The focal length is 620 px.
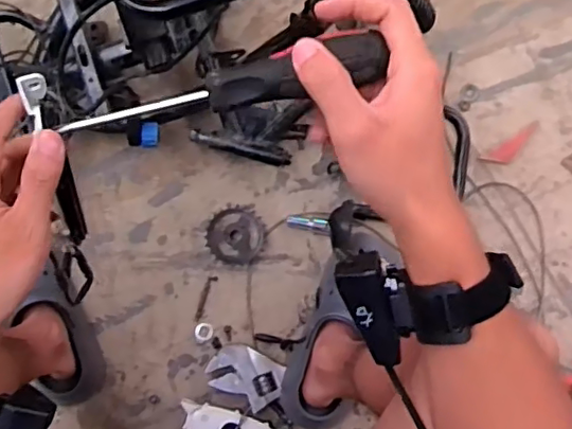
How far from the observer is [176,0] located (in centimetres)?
50.3

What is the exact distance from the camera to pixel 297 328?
2.811 ft

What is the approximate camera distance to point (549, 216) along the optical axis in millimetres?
930

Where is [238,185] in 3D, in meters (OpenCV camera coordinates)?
(-0.069, -0.040, 0.886)

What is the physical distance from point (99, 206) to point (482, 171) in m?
0.559

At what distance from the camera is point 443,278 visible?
352 millimetres

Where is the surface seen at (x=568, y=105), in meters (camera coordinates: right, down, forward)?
(0.415, -0.160, 0.962)

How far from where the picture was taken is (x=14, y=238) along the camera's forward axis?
14.02 inches

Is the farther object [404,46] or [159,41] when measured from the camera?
[159,41]

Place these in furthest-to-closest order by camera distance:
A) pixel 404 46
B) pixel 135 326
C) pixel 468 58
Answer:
pixel 468 58 > pixel 135 326 > pixel 404 46

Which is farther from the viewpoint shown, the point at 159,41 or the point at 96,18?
the point at 96,18

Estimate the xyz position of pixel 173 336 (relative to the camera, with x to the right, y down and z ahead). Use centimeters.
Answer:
(-15.8, 16.9, 84.5)

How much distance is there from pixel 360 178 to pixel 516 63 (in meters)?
0.725

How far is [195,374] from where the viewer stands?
2.747ft

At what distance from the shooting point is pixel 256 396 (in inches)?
31.97

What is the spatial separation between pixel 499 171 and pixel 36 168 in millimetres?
738

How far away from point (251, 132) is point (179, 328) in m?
0.289

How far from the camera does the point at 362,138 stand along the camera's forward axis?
335mm

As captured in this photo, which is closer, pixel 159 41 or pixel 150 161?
pixel 159 41

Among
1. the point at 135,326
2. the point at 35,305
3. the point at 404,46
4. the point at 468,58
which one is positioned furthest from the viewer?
the point at 468,58

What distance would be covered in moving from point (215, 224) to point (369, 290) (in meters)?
0.499

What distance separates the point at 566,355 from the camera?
89.3 cm
